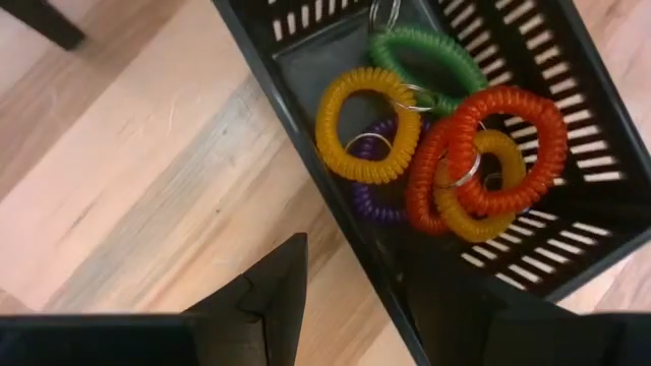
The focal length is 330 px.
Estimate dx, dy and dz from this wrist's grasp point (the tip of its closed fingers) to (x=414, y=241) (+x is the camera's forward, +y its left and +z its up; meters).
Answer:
(0.047, -0.031, -0.007)

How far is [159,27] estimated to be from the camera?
0.510 feet

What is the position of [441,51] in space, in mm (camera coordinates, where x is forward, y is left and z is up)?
(149, -52, 61)

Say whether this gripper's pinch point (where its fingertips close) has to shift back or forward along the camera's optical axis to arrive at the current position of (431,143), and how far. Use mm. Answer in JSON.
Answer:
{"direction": "forward", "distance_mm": 31}

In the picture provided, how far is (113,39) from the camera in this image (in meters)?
0.153

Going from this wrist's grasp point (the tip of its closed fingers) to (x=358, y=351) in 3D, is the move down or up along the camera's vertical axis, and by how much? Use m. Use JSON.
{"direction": "down", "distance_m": 0.064}

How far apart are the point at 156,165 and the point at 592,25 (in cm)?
24.5

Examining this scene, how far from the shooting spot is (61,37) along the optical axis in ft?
0.482

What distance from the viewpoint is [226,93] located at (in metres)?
0.159

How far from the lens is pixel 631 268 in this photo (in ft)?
0.600

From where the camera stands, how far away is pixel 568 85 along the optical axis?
0.419 feet

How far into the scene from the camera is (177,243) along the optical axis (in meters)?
0.155

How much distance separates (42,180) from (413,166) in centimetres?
16.8

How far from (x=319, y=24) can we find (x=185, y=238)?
4.73 inches

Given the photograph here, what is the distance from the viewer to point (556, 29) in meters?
0.123

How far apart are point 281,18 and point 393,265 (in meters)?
0.123

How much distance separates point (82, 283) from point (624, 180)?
9.15 inches

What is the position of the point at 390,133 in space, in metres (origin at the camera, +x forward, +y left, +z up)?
(0.150, -0.028, 0.024)

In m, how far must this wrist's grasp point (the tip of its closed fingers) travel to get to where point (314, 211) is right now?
0.056

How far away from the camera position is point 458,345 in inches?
2.77

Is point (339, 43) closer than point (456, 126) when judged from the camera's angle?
No

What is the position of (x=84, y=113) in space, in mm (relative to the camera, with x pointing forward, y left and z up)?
(151, 112, 34)

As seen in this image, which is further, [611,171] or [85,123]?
[85,123]

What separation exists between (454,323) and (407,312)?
40 mm

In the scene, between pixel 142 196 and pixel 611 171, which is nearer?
pixel 611 171
